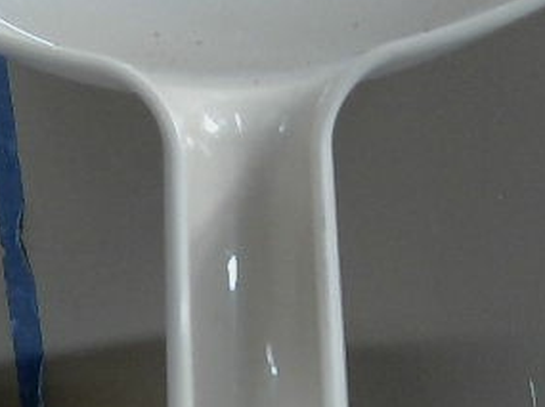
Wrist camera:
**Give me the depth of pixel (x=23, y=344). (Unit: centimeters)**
29.4 centimeters

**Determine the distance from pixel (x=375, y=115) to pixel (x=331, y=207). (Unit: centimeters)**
15.1 centimeters

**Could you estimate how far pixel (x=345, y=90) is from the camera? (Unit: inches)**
6.4 inches

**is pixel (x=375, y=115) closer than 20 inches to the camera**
yep

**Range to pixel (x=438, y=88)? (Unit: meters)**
0.300 meters

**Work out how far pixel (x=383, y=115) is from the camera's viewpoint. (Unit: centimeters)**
29.9 centimeters

